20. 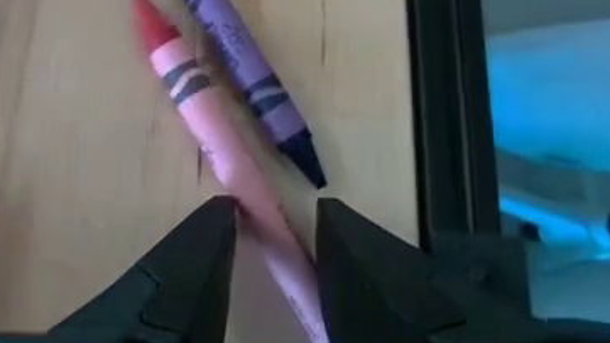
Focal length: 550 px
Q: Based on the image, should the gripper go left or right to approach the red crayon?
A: left
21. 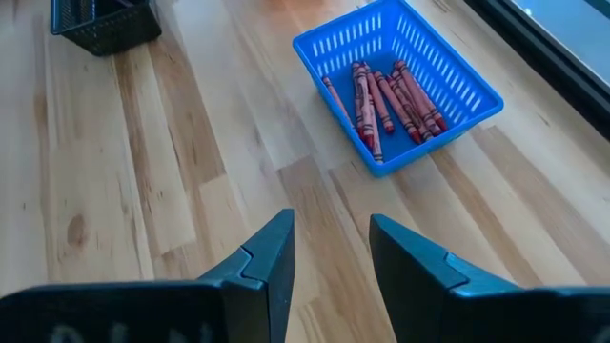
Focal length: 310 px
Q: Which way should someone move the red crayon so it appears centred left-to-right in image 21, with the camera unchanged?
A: left
